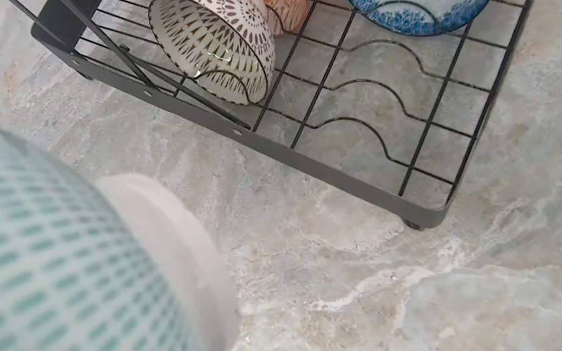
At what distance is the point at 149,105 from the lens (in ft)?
1.360

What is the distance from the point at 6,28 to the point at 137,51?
21.5 centimetres

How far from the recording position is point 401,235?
323mm

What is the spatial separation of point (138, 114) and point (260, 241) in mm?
184

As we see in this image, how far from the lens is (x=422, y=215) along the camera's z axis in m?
0.291

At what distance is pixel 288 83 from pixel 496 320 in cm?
24.0

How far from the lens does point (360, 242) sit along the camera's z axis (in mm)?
328

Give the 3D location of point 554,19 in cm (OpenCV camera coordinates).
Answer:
(21.5, -11.6, 33.9)

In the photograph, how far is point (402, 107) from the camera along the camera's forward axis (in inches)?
12.72

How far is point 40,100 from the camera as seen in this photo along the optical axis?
1.491 feet

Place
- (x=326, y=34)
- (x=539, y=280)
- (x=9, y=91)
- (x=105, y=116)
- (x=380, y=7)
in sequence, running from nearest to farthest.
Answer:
(x=539, y=280)
(x=380, y=7)
(x=326, y=34)
(x=105, y=116)
(x=9, y=91)

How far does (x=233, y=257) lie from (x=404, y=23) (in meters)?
0.236

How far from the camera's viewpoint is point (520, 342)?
11.29 inches

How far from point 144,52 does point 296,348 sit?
12.52 inches

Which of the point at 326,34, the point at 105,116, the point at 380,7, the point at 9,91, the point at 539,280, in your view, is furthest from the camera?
the point at 9,91

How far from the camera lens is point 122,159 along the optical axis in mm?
404

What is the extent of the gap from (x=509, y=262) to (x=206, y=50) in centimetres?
29.5

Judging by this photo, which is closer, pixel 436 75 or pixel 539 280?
pixel 539 280

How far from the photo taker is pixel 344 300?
32.0 centimetres

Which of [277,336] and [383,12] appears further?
[383,12]

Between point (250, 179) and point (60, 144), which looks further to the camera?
point (60, 144)

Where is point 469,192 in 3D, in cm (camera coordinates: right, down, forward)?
(13.9, 1.2, 31.9)

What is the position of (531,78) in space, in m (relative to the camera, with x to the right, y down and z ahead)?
(0.192, -0.071, 0.331)
